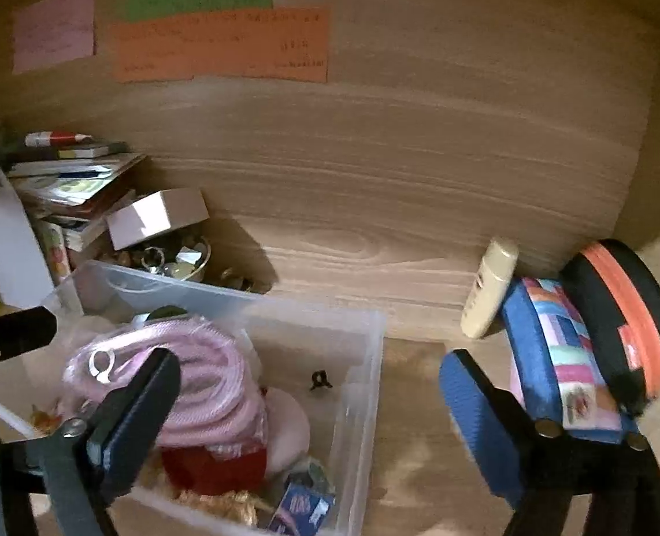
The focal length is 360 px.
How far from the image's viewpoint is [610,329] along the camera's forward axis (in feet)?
0.68

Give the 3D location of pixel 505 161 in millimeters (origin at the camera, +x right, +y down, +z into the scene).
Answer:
(158, -93, 281)

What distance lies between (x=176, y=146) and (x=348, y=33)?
0.630ft

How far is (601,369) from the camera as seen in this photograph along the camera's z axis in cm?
21.3

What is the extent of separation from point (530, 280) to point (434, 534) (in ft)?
0.78

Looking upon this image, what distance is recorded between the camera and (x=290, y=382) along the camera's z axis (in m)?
0.28

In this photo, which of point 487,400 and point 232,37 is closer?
point 487,400

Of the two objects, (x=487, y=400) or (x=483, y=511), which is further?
(x=483, y=511)

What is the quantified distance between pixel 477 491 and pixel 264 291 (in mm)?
278

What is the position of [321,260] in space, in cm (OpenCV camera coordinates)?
(-0.9, -0.8, 36.1)

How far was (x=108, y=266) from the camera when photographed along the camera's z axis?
26.2 cm

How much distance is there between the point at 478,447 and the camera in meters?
0.08

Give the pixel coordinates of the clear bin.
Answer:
(361,431)

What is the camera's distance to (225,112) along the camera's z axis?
0.947 ft

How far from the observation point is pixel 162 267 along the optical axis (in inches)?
11.53

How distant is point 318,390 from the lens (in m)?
0.27

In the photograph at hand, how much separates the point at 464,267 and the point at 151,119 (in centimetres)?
34.6

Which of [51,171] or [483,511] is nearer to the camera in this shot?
[483,511]
